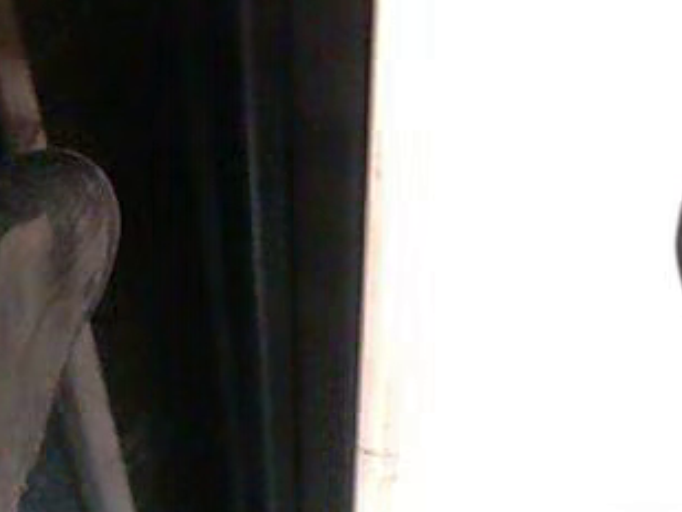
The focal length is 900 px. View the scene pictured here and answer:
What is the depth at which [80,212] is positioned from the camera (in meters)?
0.09

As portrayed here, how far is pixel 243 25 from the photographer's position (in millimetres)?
130

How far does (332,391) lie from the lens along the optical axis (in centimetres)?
19.2

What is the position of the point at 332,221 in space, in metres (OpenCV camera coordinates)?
(-0.002, -0.006, 0.160)

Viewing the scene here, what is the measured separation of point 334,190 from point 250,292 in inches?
1.13

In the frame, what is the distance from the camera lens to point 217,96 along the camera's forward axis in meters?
0.14

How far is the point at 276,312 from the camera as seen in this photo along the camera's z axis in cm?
17.5

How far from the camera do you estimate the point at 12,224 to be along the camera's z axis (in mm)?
74

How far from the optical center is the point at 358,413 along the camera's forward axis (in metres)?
0.20

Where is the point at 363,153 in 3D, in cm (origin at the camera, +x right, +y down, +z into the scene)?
(0.4, -1.7, 15.0)

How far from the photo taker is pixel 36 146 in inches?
3.98

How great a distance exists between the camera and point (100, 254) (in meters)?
0.09

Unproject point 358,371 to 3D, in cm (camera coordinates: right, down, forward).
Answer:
(0.3, 2.4, 19.0)
